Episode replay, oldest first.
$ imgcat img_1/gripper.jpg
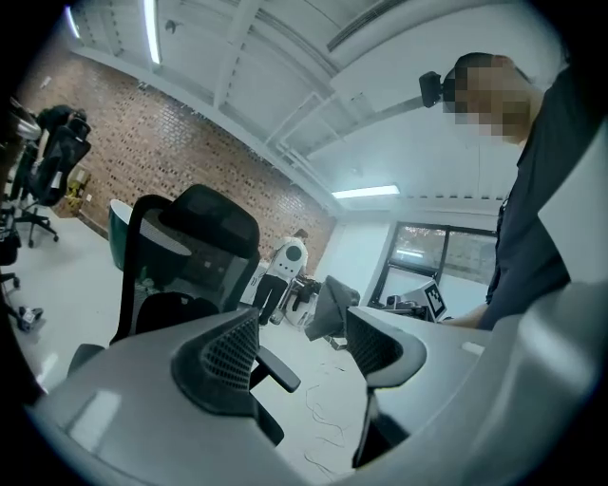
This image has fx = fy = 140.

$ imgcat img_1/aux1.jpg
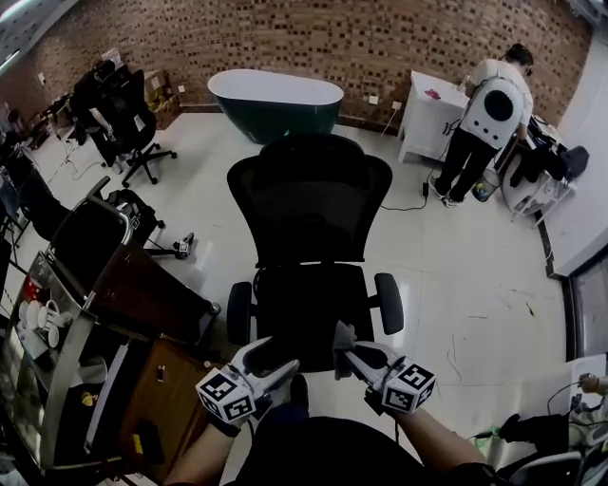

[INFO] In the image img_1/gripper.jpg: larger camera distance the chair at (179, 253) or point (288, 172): Point (288, 172)
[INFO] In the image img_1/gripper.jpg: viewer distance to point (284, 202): 2.79 m
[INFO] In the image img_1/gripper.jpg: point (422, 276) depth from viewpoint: 2.06 m
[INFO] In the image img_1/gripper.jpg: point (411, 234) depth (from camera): 2.48 m
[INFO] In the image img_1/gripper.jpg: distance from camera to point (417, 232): 2.40 m
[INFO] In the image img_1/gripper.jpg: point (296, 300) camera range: 2.59 m
